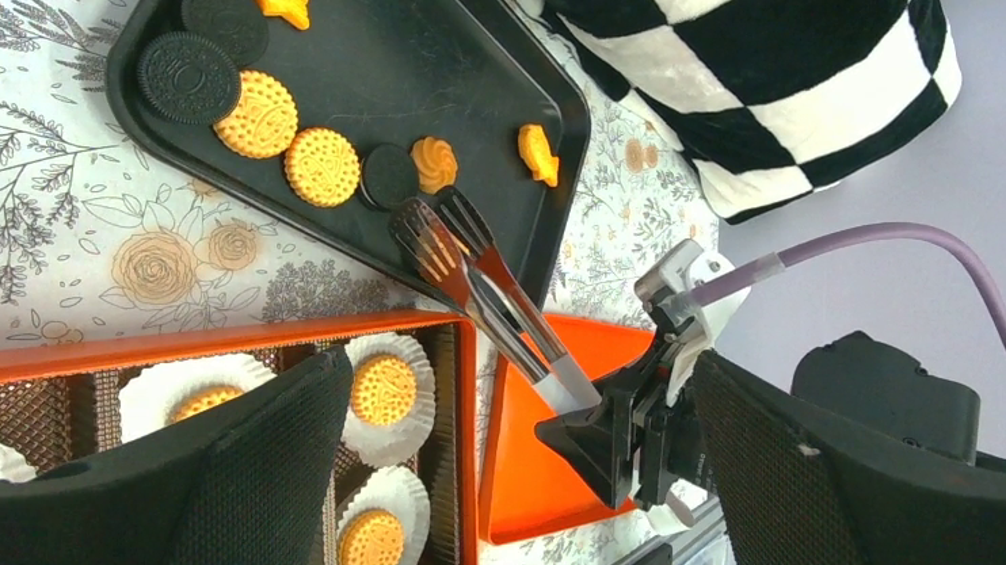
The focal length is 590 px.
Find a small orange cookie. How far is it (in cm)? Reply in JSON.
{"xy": [430, 153], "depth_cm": 42.3}
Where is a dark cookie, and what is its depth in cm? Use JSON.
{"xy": [187, 72], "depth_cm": 29.1}
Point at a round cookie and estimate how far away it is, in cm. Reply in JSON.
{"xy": [255, 130], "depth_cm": 32.6}
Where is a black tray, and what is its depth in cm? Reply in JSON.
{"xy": [415, 63], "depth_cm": 42.2}
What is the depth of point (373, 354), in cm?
39.6
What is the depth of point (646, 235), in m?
0.690
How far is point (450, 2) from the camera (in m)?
0.443
